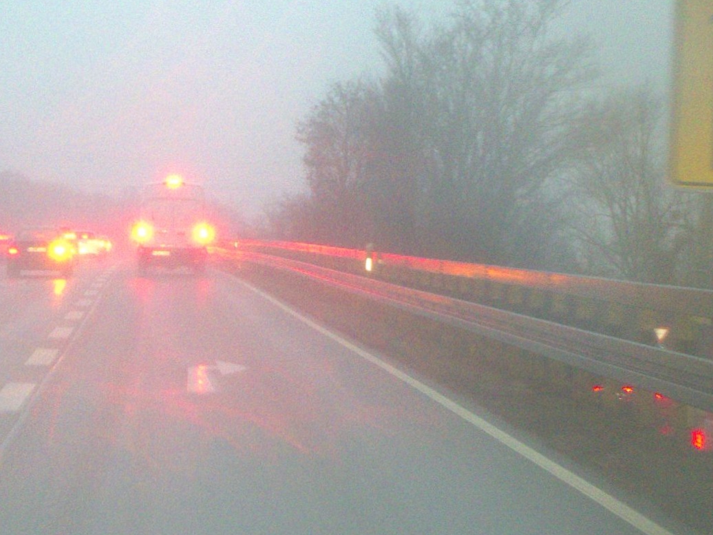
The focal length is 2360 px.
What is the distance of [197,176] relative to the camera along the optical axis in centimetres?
6761

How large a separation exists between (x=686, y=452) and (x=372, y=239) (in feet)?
72.1

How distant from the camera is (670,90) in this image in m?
19.3

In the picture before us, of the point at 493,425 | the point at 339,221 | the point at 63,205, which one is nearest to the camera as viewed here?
the point at 493,425

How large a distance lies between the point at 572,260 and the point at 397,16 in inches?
97.1

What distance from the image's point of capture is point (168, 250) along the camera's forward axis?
2653 inches

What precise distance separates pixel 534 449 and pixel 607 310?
322 cm

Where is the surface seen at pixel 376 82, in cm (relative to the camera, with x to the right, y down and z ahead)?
(16, -150, 1934)

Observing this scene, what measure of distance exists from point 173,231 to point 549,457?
52042mm

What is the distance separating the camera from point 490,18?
19.3 meters

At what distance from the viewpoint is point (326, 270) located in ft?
124

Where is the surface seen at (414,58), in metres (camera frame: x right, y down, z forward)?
(0.48, -1.72, 19.51)

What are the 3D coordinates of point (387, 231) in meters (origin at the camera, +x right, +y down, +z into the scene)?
(0.49, -0.58, 37.88)

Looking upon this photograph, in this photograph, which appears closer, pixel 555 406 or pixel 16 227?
pixel 555 406

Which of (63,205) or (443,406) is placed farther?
(63,205)

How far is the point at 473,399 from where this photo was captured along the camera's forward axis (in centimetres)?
2026

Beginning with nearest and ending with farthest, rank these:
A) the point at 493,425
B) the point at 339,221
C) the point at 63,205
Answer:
the point at 493,425 → the point at 339,221 → the point at 63,205

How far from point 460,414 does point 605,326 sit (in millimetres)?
1388

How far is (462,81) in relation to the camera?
64.0ft

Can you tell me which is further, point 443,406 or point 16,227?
point 16,227

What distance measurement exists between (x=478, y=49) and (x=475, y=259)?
1.72 m

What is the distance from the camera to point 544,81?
762 inches

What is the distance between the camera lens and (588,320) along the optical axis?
1940 cm
